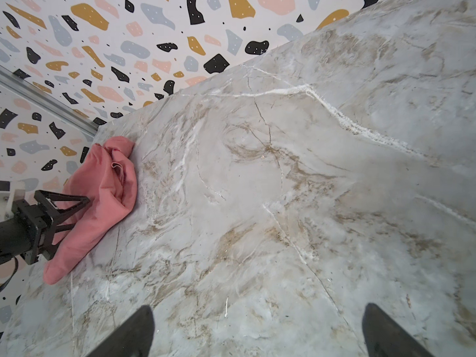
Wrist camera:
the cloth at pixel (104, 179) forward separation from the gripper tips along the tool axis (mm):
314
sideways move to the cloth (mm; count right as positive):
-281
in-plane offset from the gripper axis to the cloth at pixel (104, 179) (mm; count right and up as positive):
(-281, -82)
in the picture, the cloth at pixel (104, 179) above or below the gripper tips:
above
